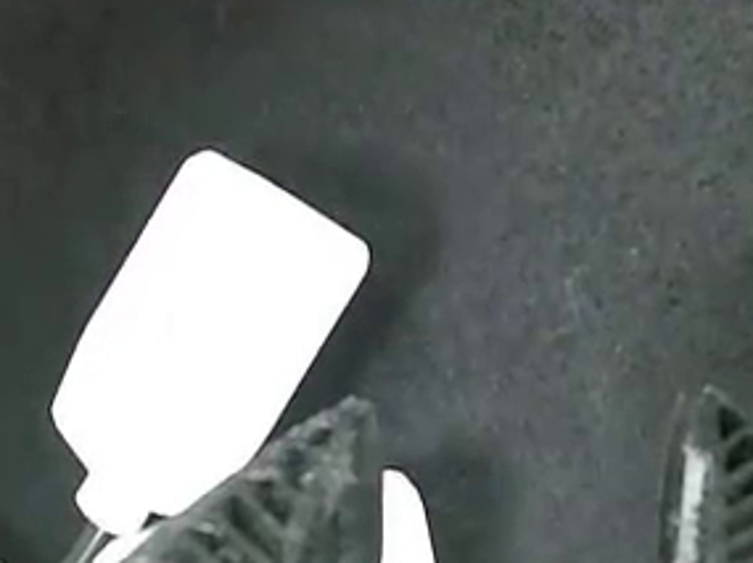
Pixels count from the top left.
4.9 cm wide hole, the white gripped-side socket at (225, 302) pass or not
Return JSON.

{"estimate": true}

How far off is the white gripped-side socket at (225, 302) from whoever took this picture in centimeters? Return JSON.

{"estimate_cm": 17.6}

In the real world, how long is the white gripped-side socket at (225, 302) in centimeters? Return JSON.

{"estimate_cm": 5.6}

